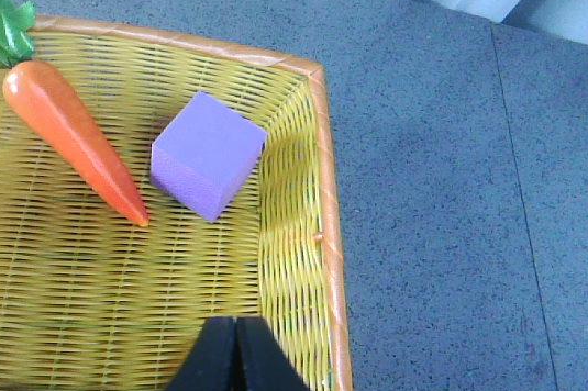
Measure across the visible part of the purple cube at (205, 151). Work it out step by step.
Physical size ~ 7.8 cm
Opposite edges: (174, 198), (233, 110)
Apparent size = sqrt((233 - 174)**2 + (198 - 110)**2) = 106 px
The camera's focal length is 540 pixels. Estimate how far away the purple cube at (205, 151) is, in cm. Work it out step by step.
Depth = focal length * physical size / apparent size = 540 * 7.8 / 106 = 39.7 cm
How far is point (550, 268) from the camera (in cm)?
48.4
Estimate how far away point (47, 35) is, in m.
0.389
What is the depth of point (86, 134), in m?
0.381
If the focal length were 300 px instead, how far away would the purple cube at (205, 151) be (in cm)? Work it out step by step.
Depth = focal length * physical size / apparent size = 300 * 7.8 / 106 = 22.1 cm
